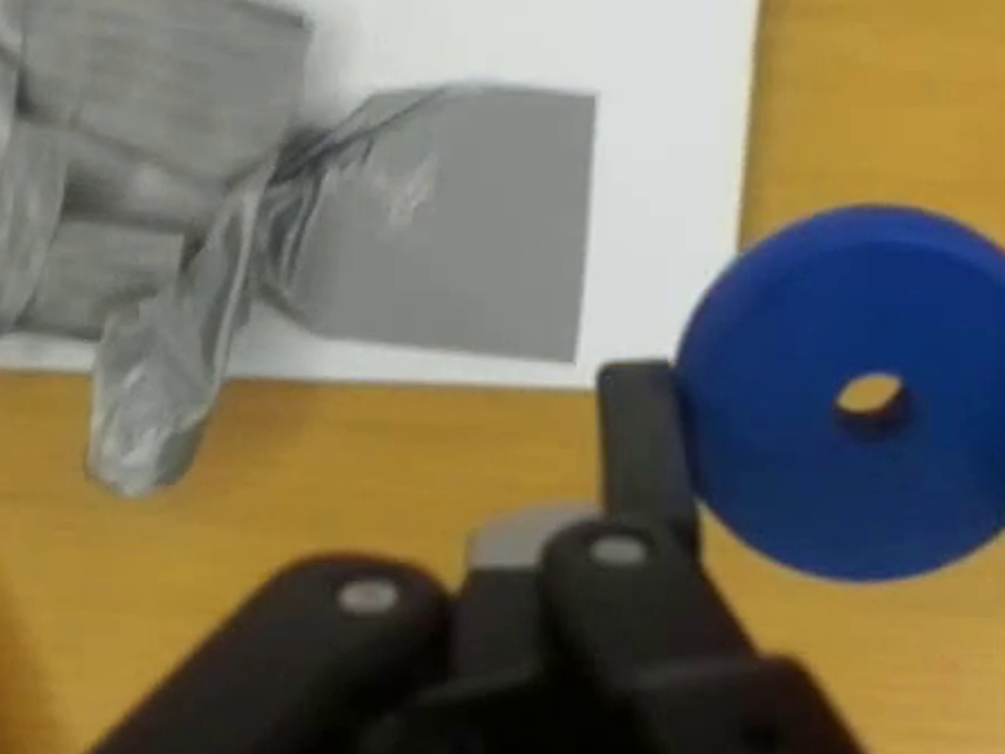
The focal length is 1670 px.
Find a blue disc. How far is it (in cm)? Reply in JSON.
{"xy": [867, 481], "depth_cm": 15.8}
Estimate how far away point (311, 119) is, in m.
0.277
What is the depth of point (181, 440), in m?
0.264
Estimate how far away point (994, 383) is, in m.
0.155
